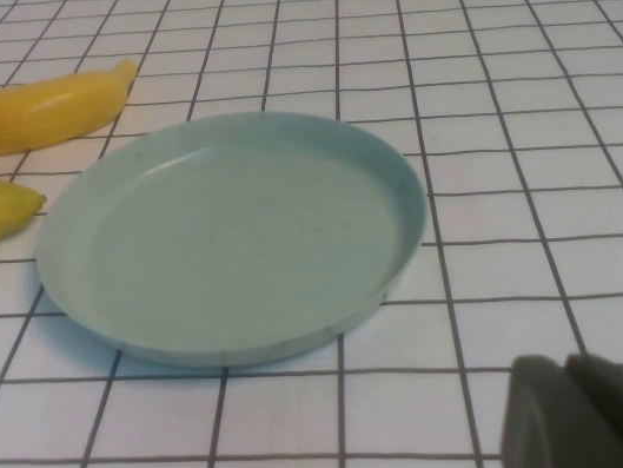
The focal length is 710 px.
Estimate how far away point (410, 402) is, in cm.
28.3
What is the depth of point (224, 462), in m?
0.270
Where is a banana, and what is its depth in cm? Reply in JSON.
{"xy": [39, 114], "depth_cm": 44.5}
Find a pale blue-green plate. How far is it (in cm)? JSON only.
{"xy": [230, 239], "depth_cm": 36.9}
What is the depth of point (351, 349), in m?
0.307
